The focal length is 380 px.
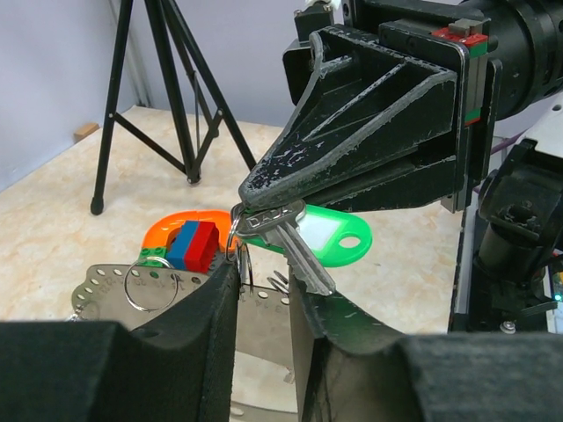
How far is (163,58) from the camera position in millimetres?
470

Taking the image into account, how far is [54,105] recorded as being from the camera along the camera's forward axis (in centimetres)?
71.6

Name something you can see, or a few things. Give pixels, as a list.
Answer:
- keyring (151, 284)

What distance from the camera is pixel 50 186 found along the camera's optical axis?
0.624m

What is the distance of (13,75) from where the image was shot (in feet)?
2.078

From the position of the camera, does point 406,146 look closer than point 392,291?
Yes

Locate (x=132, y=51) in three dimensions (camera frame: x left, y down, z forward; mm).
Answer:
(335, -358, 834)

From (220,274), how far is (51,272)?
1.509ft

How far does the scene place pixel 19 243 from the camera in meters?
0.520

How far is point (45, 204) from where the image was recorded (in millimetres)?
586

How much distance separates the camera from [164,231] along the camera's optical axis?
47.9 centimetres

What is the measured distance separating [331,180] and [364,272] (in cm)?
34.2

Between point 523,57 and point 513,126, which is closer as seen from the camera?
point 523,57

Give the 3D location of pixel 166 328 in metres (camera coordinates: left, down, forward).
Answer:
(0.023, 0.023, 0.074)

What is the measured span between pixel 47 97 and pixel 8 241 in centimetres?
31.7

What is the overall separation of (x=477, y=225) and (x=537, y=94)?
35.0 centimetres

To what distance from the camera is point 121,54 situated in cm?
45.8

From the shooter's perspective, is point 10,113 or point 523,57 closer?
point 523,57
